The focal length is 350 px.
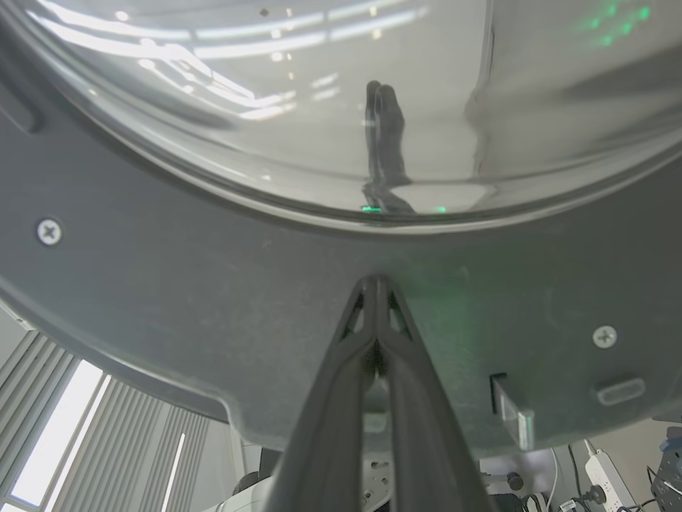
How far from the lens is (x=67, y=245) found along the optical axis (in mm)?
114

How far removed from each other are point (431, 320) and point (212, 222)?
0.076m

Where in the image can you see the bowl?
(335, 107)

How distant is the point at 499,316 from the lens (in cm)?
10.9

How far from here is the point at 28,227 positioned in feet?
0.375

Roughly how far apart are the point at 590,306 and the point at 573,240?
0.89 inches

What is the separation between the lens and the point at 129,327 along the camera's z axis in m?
0.117

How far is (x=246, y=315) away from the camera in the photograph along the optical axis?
11.6 centimetres

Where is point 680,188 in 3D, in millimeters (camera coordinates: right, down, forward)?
(111, -22, 104)

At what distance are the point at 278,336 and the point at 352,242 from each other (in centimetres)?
4.0

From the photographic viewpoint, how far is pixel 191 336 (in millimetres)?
117

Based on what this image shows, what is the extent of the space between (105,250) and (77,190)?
0.068 feet

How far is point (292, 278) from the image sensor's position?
0.113 metres

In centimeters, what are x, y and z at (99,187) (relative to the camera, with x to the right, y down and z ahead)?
(-7.6, -2.2, 11.2)

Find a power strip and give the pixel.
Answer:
[601, 469]

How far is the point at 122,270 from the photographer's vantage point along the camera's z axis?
0.115 metres
